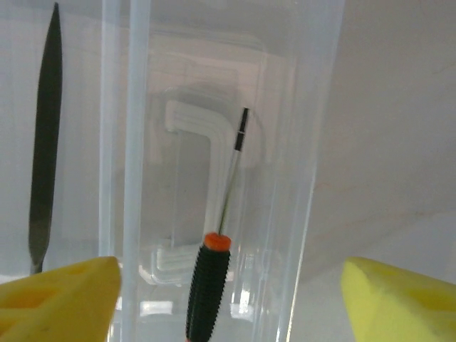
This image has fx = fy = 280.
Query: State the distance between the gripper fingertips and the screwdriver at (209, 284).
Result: 2.0 centimeters.
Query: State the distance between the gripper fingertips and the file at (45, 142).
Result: 18.0 centimeters.
